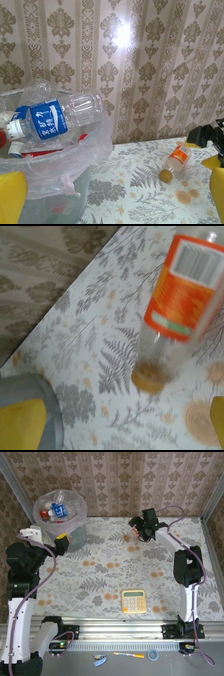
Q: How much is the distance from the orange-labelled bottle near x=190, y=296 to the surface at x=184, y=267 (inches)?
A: 0.9
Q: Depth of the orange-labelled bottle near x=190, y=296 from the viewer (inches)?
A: 5.3
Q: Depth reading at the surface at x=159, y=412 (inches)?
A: 8.7
